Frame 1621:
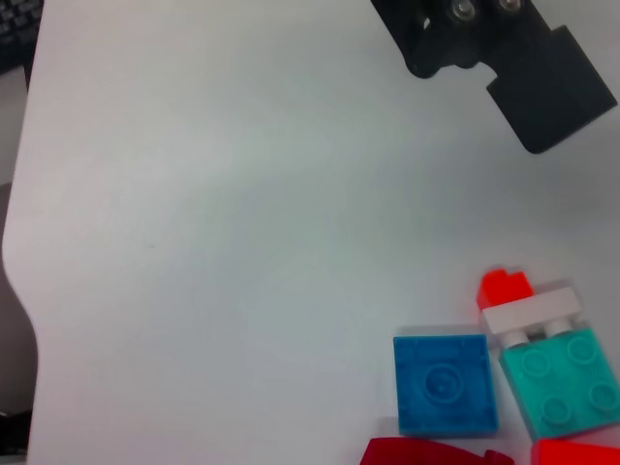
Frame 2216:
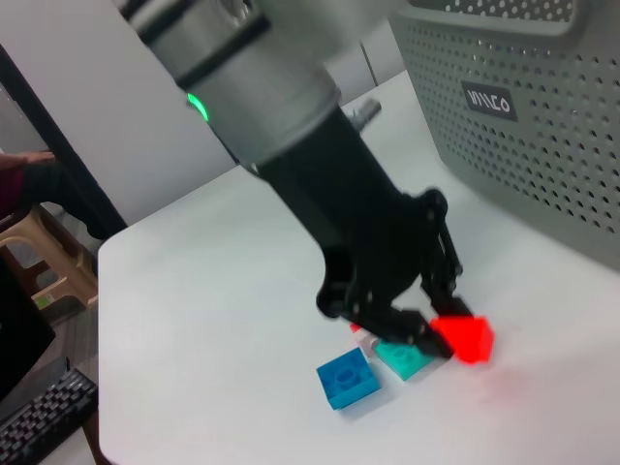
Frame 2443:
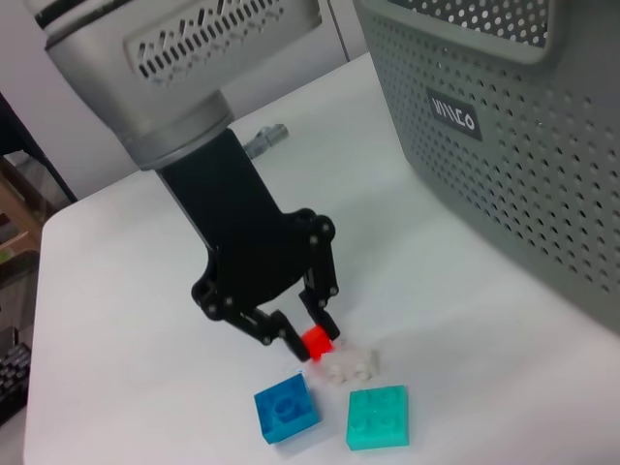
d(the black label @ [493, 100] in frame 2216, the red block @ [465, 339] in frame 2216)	6in.
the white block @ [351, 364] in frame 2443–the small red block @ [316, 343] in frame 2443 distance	1in.
